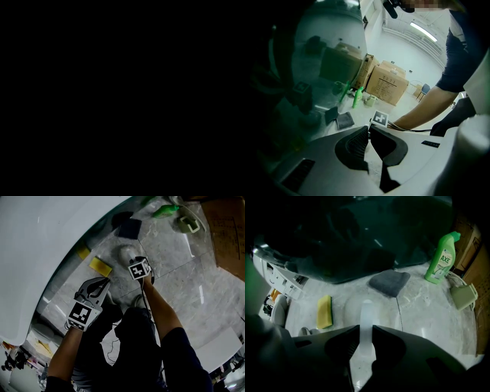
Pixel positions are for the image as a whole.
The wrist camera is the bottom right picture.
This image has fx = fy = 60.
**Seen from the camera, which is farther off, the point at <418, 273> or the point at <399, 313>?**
the point at <418, 273>

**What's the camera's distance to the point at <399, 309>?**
approximately 179 mm

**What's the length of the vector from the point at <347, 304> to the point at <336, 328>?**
approximately 100 mm

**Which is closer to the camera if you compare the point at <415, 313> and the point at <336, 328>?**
the point at <415, 313>

